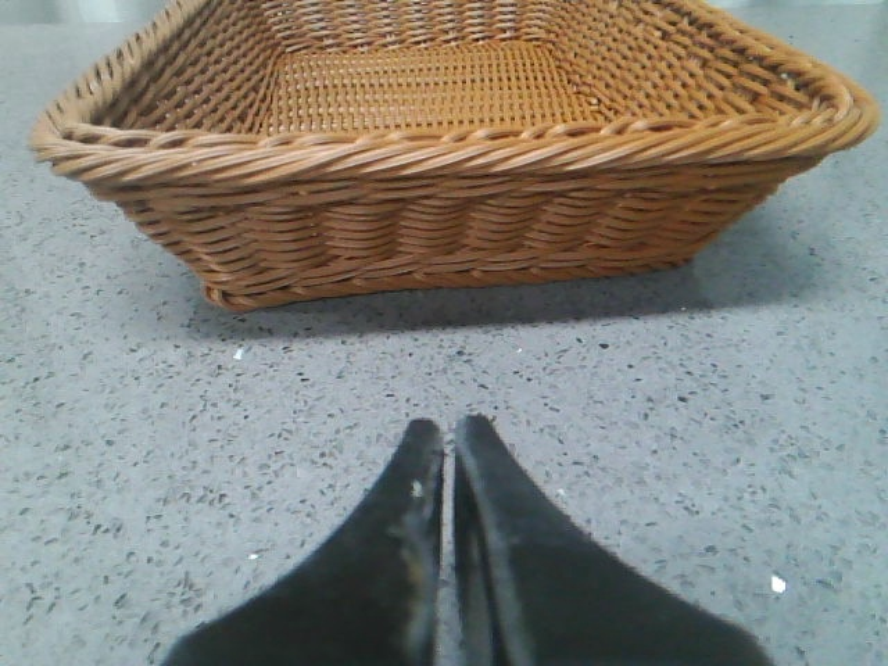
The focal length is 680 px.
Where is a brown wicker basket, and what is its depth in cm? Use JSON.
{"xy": [444, 208], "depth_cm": 20.1}
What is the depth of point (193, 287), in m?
0.242
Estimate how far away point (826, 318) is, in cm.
22.7
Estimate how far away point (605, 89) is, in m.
0.350
